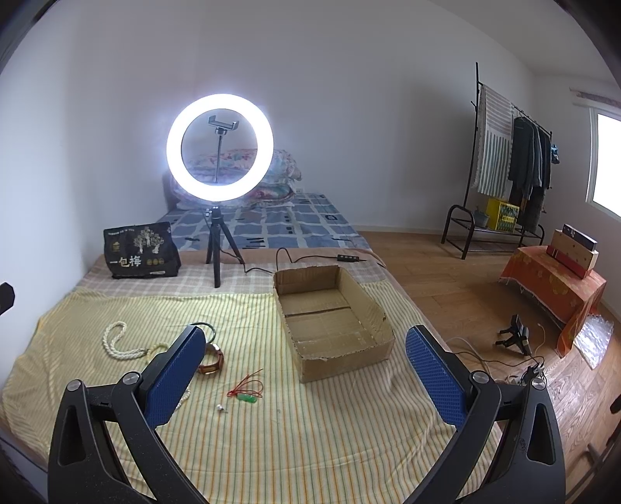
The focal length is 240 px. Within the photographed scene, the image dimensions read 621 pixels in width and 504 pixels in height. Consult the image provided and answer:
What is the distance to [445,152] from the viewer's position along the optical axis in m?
1.72

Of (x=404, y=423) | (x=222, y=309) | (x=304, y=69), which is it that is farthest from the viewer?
(x=304, y=69)

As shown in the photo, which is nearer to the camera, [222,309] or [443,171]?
[222,309]

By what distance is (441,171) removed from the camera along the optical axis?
70.94 inches

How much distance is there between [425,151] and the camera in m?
1.71

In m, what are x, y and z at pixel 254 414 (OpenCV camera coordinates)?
(-0.074, 0.224, 0.284)

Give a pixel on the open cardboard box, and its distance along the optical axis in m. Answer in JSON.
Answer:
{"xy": [382, 316], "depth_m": 0.413}

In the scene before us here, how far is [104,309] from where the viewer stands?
41.6cm

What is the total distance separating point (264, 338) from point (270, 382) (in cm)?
10.2

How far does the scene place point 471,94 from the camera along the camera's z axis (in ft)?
4.74

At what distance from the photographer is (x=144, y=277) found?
1.859ft

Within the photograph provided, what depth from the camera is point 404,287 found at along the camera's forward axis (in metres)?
1.24

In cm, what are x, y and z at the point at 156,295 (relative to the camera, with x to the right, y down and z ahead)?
(-37.1, 9.3, 50.4)

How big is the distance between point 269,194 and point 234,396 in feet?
3.78

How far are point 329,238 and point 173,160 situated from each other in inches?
25.26

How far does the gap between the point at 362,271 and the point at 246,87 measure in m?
1.57

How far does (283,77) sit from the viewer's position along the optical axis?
137.1cm

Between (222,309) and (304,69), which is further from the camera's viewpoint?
(304,69)
